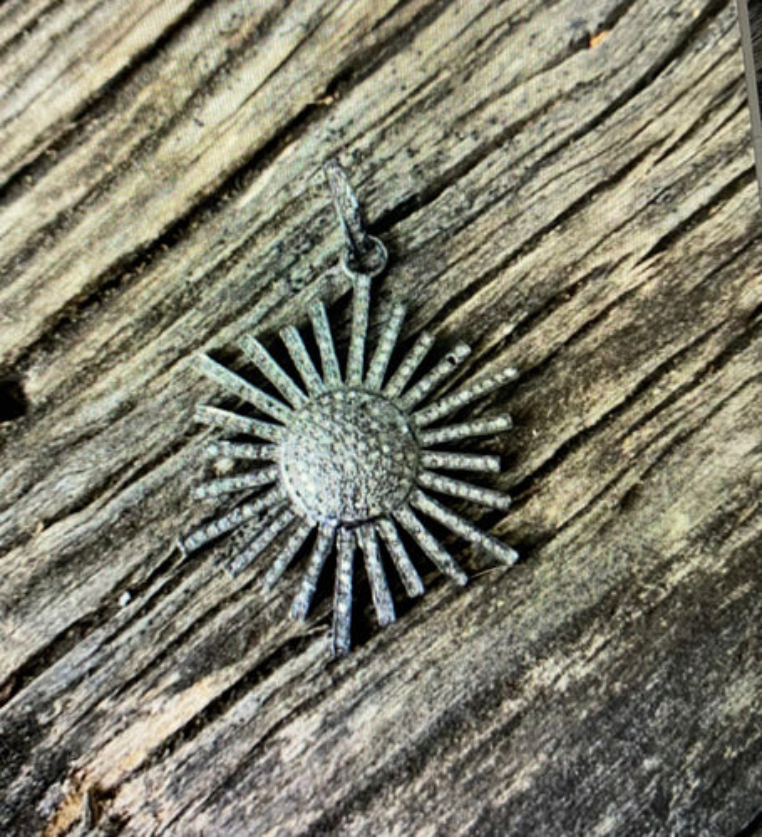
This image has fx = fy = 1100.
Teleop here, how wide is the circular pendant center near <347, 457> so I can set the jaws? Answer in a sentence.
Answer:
I'd say 13 mm.
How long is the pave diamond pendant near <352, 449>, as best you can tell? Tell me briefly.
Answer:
Best guess, 46 mm.
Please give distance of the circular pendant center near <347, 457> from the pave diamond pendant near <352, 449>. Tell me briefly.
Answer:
About 1 mm, straight-line.
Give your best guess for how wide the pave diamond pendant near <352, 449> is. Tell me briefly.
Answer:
Close to 27 mm.
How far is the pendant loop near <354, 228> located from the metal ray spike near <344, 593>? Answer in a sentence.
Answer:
That's roughly 35 mm.
